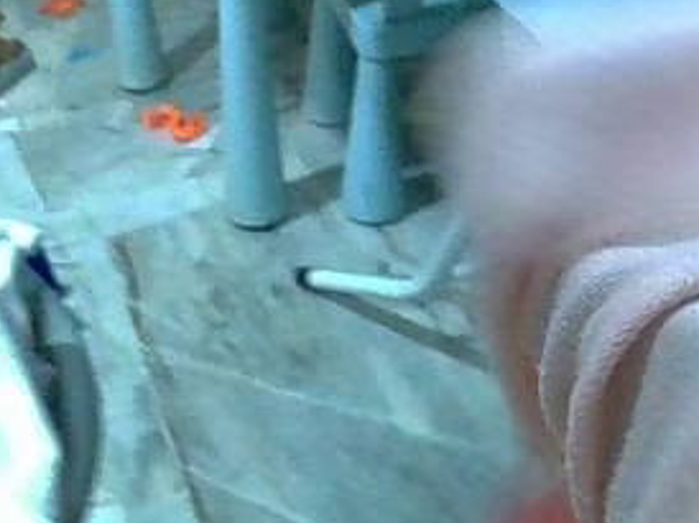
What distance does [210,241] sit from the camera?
1.386 metres

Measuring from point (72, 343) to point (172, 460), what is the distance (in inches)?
28.88

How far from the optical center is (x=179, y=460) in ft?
3.662

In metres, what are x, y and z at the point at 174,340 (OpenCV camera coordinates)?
(-0.214, 0.096, 1.249)

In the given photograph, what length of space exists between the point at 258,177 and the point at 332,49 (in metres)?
0.269

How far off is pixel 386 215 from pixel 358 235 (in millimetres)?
46

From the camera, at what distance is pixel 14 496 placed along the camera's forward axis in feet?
1.044

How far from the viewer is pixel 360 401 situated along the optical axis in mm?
1177

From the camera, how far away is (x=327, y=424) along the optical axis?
1.156 m

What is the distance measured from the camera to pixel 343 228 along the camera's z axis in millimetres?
1398

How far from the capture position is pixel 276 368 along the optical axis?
1.217 meters

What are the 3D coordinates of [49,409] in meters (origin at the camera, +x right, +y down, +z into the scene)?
(-0.103, 0.051, 0.347)

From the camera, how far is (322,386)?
1196 millimetres

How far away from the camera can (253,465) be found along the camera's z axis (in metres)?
1.114

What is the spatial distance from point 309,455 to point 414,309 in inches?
9.85

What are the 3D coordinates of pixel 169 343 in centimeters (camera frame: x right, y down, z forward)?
(-21.9, 9.9, 124.6)
